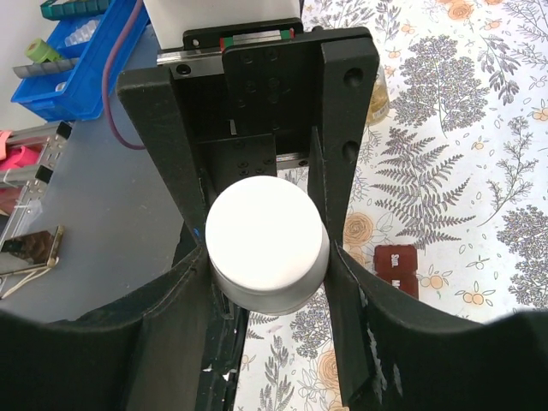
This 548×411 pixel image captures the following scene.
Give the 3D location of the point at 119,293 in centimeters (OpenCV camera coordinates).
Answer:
(-22.4, 12.1, 48.3)

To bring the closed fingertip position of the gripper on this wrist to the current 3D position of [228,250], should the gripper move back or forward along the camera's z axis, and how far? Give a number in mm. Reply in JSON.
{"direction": "back", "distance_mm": 41}

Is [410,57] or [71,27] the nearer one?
[410,57]

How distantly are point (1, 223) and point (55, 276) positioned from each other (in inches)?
9.58

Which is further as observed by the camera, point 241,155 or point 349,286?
point 241,155

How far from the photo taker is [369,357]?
8.3 cm

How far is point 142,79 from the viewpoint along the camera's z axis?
124mm

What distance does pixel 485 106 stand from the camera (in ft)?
1.222

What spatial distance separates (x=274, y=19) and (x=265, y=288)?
106 mm

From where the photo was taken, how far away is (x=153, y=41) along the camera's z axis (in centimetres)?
73.8

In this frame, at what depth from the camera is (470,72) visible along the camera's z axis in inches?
15.62

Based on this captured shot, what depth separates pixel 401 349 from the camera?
63 mm

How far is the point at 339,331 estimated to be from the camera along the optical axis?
0.118m

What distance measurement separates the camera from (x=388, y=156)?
39.7 cm

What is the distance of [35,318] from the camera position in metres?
0.537

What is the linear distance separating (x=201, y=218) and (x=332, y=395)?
255 mm

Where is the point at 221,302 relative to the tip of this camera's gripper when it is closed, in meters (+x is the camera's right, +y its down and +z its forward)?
(-0.025, 0.027, 0.017)

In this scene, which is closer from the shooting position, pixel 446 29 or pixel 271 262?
pixel 271 262

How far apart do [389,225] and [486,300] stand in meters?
0.113

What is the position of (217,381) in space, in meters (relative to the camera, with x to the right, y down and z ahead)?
(-0.063, 0.193, 0.374)

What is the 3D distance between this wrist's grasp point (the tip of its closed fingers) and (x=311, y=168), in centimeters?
5.4

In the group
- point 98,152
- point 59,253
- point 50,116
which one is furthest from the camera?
point 50,116

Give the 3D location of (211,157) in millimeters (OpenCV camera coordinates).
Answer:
(-34, -28, 183)

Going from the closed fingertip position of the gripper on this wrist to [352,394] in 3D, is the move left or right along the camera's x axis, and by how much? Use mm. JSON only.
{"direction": "right", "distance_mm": 25}

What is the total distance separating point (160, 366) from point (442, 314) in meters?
0.067

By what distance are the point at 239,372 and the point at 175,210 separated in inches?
9.81

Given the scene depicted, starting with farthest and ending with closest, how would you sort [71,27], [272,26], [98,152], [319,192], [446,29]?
[71,27] > [98,152] > [446,29] > [319,192] > [272,26]
